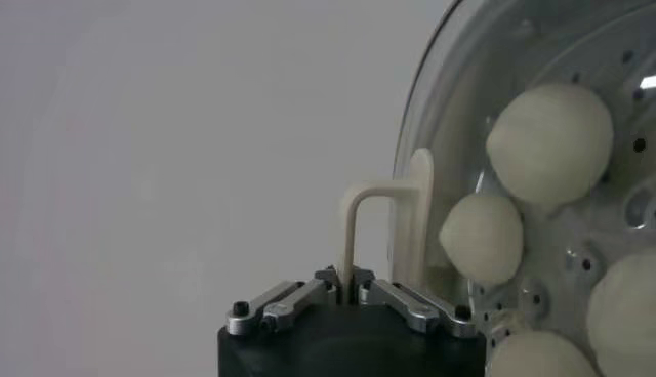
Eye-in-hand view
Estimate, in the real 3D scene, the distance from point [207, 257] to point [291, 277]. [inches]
Approximately 5.1 inches
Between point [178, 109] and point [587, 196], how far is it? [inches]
Approximately 18.4 inches
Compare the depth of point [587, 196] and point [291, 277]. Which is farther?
Point [291, 277]
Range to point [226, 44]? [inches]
Approximately 18.2 inches
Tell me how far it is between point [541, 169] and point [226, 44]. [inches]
Approximately 16.5 inches
